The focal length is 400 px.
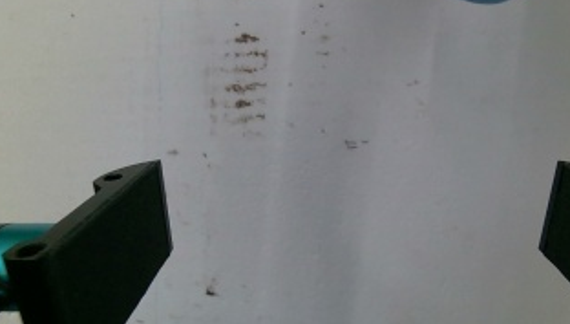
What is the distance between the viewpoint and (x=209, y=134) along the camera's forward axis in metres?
0.284

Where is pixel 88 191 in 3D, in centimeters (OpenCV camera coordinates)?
(-14.1, 2.1, 30.0)

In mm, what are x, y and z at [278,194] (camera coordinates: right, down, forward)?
(-4, 23, 277)

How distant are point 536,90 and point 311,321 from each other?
0.218 meters

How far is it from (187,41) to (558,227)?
0.257 meters

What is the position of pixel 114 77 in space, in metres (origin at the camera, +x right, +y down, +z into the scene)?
(-0.121, -0.060, 0.295)

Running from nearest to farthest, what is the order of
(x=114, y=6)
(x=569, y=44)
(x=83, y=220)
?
(x=83, y=220) → (x=569, y=44) → (x=114, y=6)

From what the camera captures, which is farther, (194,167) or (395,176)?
(194,167)

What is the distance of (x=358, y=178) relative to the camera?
10.56 inches

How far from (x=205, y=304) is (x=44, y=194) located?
14.3cm

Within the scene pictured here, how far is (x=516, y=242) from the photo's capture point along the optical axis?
0.252m

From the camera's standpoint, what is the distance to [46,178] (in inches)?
12.01

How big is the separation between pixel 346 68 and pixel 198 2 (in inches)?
4.47

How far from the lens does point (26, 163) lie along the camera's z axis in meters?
0.308

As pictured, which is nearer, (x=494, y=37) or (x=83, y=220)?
(x=83, y=220)

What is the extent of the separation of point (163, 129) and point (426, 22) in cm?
19.6

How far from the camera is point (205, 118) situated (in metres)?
0.285

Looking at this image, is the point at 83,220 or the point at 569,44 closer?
the point at 83,220

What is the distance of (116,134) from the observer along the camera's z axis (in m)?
0.296

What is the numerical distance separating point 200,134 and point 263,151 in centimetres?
4.7

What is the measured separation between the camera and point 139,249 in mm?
90

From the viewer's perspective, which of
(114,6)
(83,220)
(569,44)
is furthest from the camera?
(114,6)

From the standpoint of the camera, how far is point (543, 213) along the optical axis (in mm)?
248
